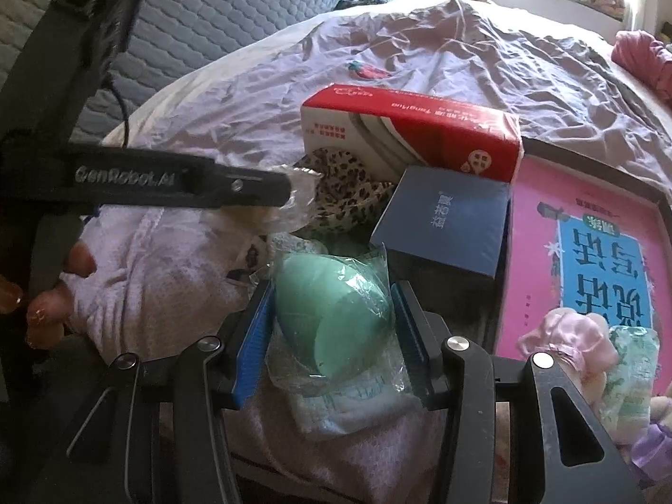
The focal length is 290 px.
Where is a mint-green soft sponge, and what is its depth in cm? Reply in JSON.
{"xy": [328, 314], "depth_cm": 9.2}
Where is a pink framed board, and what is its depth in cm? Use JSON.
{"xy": [585, 219], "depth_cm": 20.5}
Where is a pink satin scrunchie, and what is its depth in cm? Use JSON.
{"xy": [566, 338], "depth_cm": 10.9}
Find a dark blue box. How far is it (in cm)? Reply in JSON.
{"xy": [442, 219], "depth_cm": 16.5}
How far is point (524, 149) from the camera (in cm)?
25.4
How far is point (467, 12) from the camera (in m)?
0.58
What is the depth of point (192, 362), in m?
0.07
